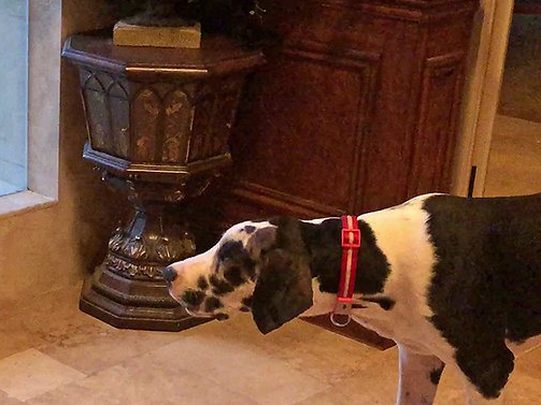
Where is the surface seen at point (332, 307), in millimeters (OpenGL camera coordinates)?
(118, -202, -2144)

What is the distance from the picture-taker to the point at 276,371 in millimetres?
3101

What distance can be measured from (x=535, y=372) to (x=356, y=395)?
0.58m

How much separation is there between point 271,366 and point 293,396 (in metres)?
0.18

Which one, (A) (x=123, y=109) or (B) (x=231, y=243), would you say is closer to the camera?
(B) (x=231, y=243)

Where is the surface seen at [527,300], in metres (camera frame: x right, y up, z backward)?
(0.49, -0.19, -2.20)

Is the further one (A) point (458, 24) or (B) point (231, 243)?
(A) point (458, 24)

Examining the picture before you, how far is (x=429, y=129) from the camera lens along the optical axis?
3.20 m

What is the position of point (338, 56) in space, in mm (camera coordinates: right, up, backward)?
(189, 417, -3234)

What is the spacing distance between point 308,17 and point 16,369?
4.30 ft

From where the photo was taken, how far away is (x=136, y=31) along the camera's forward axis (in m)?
3.16

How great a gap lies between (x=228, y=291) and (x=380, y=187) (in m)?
1.23

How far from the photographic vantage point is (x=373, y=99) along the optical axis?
320cm

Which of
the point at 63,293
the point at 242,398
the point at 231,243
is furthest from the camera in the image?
the point at 63,293

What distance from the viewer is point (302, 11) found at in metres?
3.28

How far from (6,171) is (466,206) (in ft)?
5.90

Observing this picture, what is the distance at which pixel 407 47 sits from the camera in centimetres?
311

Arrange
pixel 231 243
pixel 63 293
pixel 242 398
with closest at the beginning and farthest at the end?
1. pixel 231 243
2. pixel 242 398
3. pixel 63 293

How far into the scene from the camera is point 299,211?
3.41 m

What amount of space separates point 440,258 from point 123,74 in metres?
1.23

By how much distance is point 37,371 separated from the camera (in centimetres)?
298

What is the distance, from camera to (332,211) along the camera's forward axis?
132 inches
